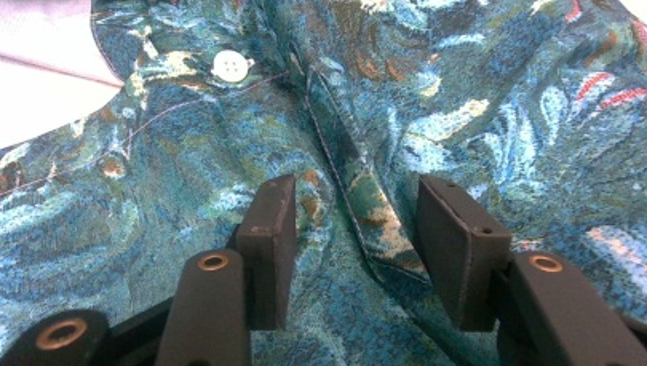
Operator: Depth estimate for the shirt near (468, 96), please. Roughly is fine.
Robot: That's 12 cm.
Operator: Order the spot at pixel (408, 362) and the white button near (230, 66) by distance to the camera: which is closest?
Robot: The spot at pixel (408, 362) is the nearer one.
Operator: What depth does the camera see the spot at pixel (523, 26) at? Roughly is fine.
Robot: The depth is 14 cm.
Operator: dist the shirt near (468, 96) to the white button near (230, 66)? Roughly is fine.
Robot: My estimate is 9 cm.
